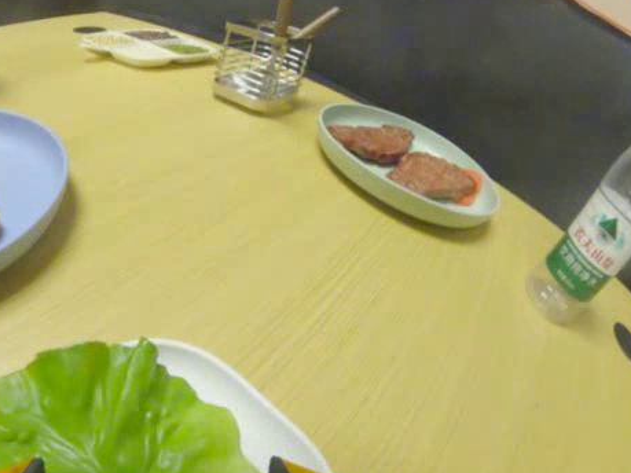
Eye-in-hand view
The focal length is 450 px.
1. Say the depth of the white tray at pixel <278, 431>.
~19.2 cm
2. Say the depth of the surface at <538, 349>.
~33.5 cm
3. Say the depth of the bench at pixel <216, 253>.
~29.5 cm
4. Say the depth of the surface at <105, 101>.
~42.9 cm
